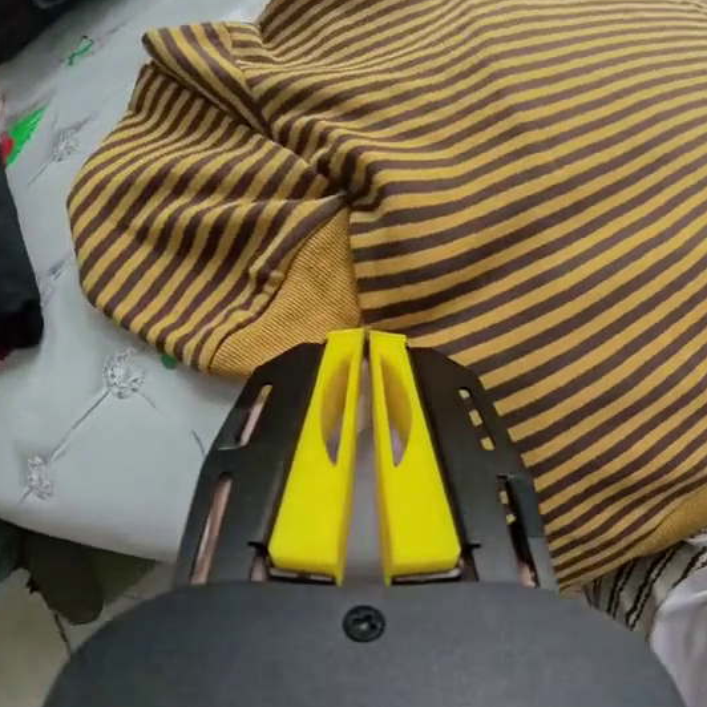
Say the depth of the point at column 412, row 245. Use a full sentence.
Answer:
Relative to the camera, the point at column 412, row 245 sits at a depth of 13.7cm.
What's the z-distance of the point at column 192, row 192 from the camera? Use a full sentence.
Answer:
The distance from the camera to the point at column 192, row 192 is 15.8cm.
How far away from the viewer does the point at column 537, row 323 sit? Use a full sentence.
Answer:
The point at column 537, row 323 sits 13.3cm from the camera.
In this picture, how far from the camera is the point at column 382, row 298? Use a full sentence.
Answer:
In this image, the depth of the point at column 382, row 298 is roughly 14.6cm.
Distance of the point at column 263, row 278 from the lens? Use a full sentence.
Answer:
The point at column 263, row 278 has a depth from the camera of 15.1cm.
